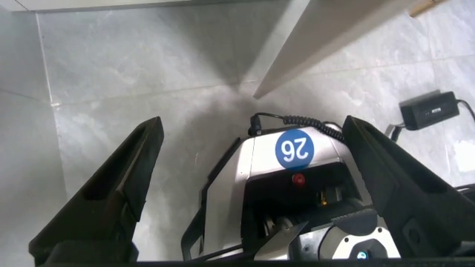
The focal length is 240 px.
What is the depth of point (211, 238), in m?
0.544
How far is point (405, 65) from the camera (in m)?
0.955
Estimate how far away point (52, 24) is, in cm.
69.6
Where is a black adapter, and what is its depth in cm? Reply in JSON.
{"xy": [433, 107], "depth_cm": 91.4}
